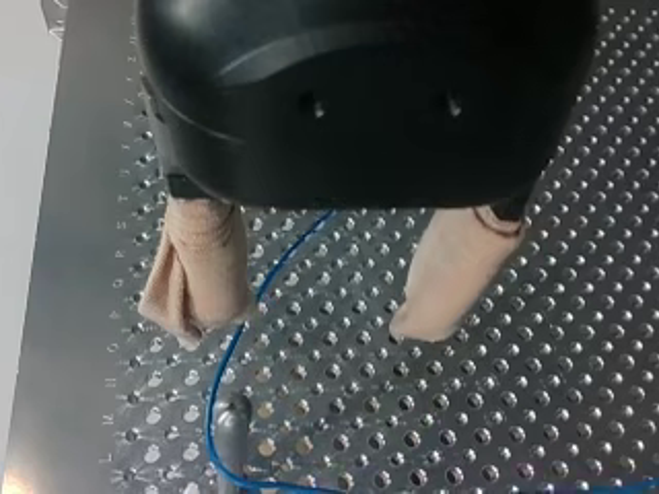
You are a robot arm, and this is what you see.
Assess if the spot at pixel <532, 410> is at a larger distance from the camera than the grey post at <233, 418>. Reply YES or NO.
YES.
